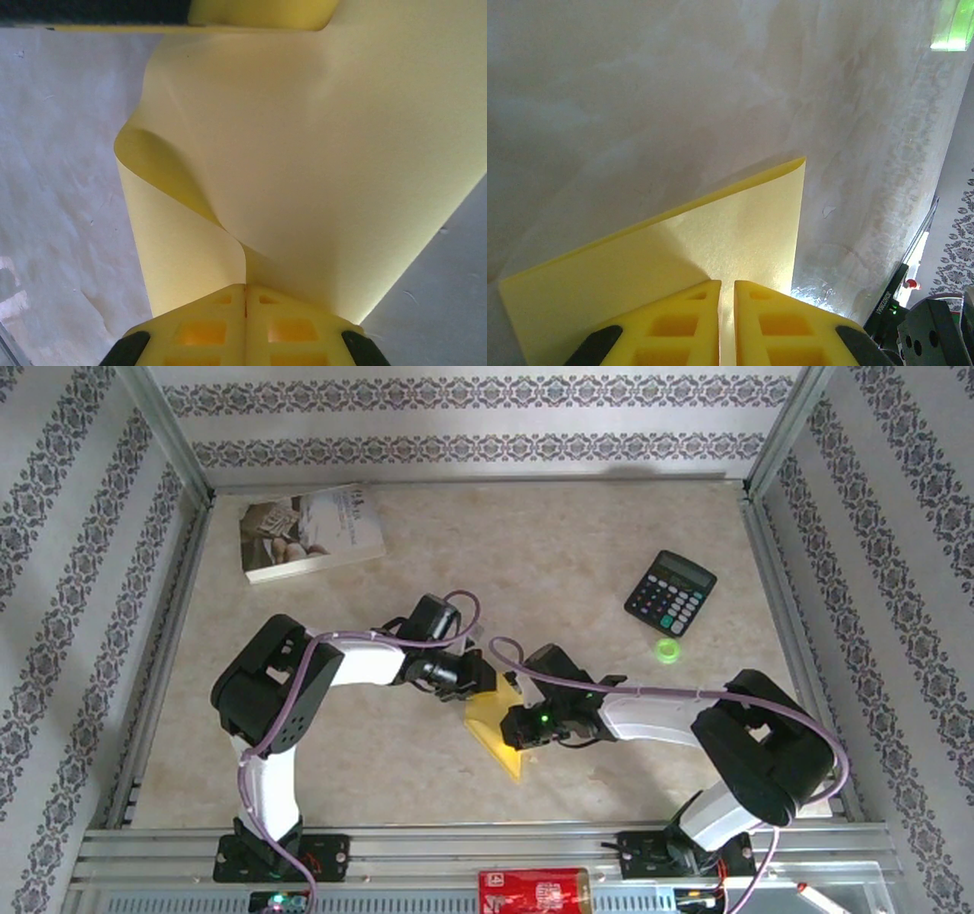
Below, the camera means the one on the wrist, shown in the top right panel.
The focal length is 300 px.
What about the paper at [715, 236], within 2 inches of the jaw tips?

yep

